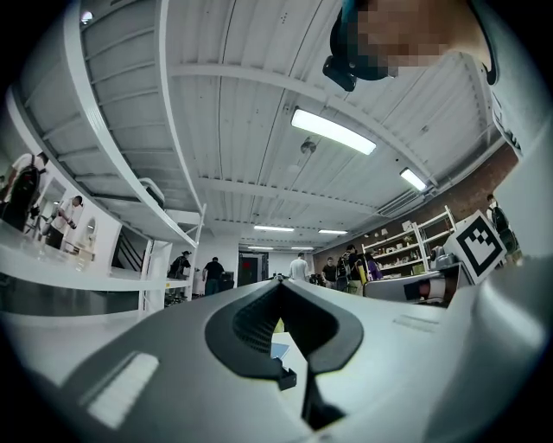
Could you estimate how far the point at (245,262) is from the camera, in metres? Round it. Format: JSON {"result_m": 5.24}
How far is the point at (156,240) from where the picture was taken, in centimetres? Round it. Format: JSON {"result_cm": 121}
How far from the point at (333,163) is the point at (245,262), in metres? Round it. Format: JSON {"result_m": 4.81}
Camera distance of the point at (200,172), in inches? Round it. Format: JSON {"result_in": 87}
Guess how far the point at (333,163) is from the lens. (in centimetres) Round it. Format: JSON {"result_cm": 211}
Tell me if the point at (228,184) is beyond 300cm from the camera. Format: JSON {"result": false}
